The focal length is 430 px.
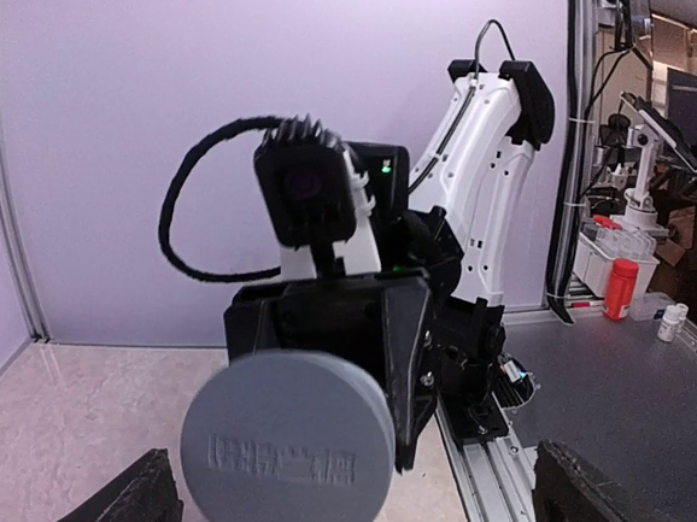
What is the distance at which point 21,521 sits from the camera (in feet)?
1.016

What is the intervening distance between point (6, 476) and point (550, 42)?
1.003 metres

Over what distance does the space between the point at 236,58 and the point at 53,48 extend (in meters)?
0.332

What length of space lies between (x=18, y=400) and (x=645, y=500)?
0.850m

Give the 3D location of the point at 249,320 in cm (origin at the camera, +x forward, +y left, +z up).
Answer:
(18.4, 4.4, -2.6)

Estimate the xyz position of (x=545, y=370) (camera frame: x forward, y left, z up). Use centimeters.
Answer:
(57.3, -29.3, -16.3)

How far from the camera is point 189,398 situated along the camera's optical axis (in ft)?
1.779

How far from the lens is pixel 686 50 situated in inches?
127.46

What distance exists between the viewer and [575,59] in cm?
57.7

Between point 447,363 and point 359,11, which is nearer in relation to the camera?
point 447,363

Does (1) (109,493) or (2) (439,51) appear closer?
(1) (109,493)

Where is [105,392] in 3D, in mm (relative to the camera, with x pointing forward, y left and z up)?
(539, 359, -193)

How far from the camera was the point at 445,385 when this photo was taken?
528mm

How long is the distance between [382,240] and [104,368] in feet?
1.800

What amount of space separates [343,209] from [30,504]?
1.626 feet

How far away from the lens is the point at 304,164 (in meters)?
0.160

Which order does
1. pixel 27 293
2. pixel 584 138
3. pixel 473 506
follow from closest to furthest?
pixel 473 506
pixel 584 138
pixel 27 293

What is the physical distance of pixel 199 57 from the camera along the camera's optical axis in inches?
22.24

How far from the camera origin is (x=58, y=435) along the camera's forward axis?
44.4 centimetres

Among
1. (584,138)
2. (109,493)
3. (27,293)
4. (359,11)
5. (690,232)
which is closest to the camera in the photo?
(109,493)

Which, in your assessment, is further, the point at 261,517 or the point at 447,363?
the point at 447,363

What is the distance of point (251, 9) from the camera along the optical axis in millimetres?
543

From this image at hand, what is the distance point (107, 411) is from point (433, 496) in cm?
43.6
